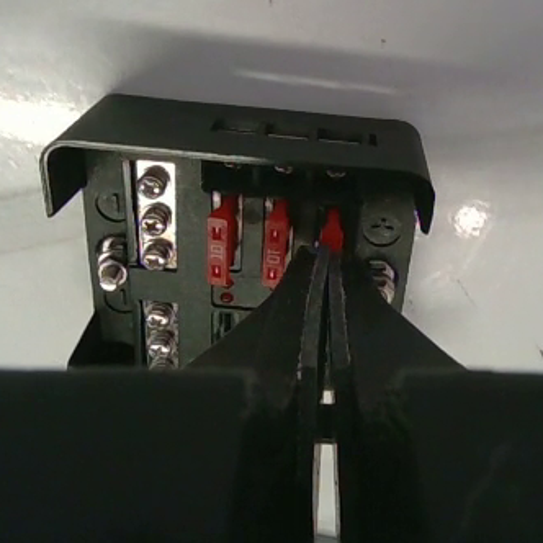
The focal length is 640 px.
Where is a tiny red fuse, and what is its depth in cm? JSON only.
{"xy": [224, 216], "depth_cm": 15.2}
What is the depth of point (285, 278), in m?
0.119
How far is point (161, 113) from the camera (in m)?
0.158
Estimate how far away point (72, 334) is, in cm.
20.5
